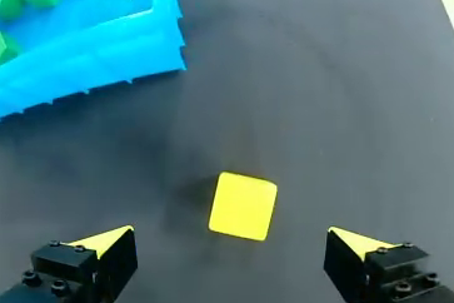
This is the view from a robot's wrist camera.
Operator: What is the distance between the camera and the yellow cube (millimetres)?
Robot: 130 millimeters.
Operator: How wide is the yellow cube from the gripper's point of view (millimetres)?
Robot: 30 millimeters.
